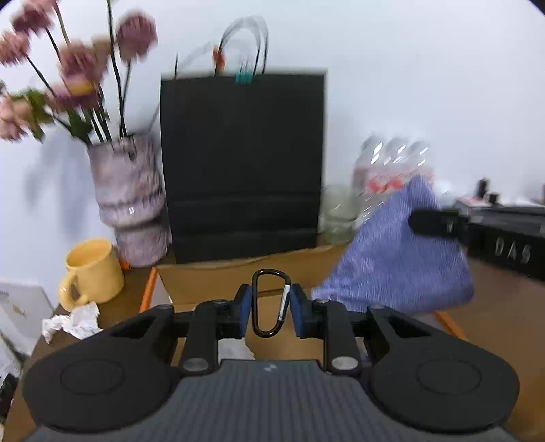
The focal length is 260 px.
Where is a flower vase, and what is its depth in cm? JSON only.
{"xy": [128, 201], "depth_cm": 36.7}
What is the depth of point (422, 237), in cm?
14.9
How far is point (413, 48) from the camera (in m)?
0.401
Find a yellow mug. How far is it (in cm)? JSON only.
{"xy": [94, 270], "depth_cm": 32.2}
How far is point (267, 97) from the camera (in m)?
0.343
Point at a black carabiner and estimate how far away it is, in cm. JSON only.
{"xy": [270, 303], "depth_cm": 36.5}
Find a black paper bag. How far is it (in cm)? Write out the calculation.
Pixel: (242, 163)
Endpoints: (163, 170), (323, 160)
Span in the image = √((323 − 163)² + (170 − 160)²) = 160 px
True span ≈ 24.9 cm
Depth = focal length × true span ÷ span in the image = 260 × 24.9 ÷ 160 = 40.5 cm
